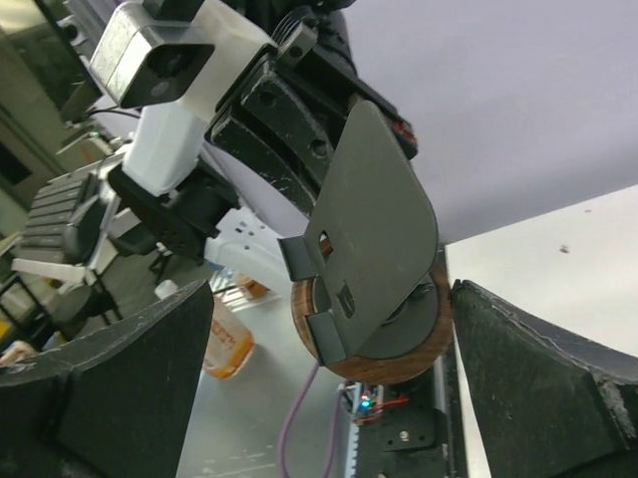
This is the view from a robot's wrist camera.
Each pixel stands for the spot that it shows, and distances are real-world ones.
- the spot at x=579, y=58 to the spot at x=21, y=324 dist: 2.717 m
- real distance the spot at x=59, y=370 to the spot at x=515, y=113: 0.695 m
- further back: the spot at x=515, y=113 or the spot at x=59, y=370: the spot at x=515, y=113
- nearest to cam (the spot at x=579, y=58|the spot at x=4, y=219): the spot at x=579, y=58
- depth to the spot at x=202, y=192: 0.485 m
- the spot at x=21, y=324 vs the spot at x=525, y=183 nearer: the spot at x=525, y=183
